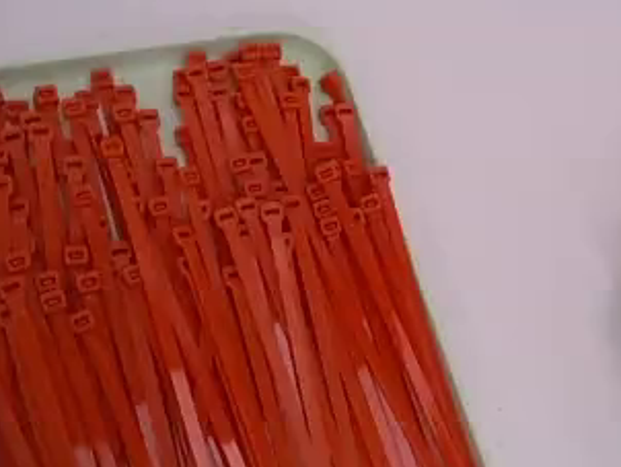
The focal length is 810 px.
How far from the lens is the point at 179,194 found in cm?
35.3

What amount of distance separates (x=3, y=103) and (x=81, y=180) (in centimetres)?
5.0

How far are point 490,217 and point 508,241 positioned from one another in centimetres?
1.5

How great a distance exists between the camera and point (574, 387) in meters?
0.368

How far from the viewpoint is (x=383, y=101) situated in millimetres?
401

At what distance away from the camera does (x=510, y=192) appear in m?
0.397

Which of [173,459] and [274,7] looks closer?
[173,459]

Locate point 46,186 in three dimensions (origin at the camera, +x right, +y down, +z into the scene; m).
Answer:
(-0.106, -0.019, 0.341)

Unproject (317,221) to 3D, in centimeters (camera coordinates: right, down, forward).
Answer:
(0.4, -0.5, 35.8)

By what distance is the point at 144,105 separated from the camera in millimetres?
372

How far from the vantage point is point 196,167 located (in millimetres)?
360

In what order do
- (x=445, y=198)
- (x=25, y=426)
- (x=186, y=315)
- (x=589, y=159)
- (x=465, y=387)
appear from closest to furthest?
(x=25, y=426)
(x=186, y=315)
(x=465, y=387)
(x=445, y=198)
(x=589, y=159)

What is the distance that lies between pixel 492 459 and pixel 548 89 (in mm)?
200

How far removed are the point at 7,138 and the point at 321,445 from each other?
182 millimetres

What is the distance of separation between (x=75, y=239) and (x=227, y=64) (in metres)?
0.109

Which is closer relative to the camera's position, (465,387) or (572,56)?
(465,387)

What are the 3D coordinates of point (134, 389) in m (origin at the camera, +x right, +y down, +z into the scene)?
(-0.067, 0.061, 0.323)

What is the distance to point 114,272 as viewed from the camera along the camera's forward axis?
1.101 feet

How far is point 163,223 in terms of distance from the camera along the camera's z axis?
345mm

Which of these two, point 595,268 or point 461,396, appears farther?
point 595,268

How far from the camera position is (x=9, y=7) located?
0.379 m

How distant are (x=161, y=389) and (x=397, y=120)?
0.172 meters

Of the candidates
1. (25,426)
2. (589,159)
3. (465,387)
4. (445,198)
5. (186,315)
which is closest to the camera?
(25,426)
